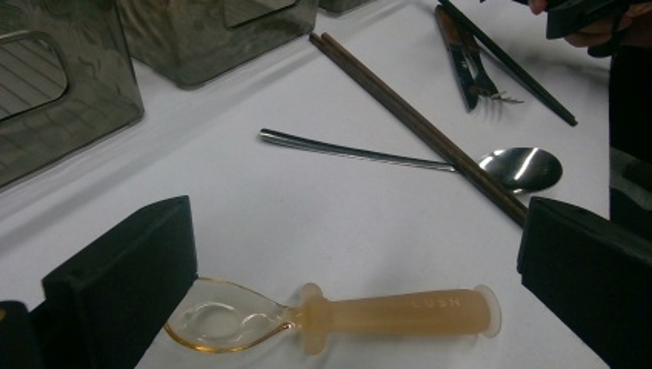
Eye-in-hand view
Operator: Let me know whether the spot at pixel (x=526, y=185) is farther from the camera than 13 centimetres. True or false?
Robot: true
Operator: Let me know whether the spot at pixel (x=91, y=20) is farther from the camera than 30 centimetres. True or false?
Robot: false
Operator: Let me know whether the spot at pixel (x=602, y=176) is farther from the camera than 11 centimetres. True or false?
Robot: true
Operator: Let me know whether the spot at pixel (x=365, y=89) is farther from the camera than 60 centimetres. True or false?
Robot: false
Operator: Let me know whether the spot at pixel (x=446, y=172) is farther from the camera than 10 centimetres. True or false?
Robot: true
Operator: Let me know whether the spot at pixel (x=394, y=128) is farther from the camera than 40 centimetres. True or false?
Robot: false
